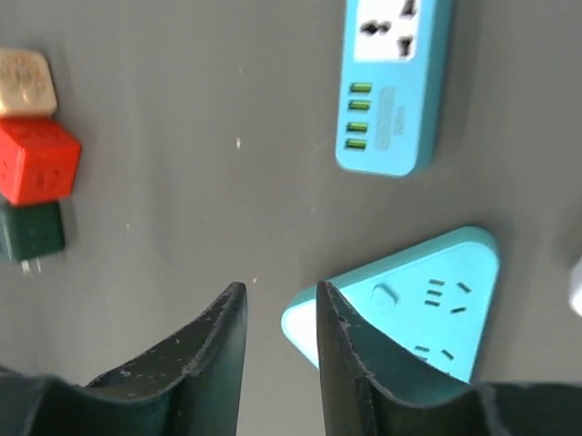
the beige cube at 9,83 z-depth: 405 mm
the red cube socket at 32,159 distance from fingertips: 349 mm
the dark green cube plug at 23,231 lateral side: left
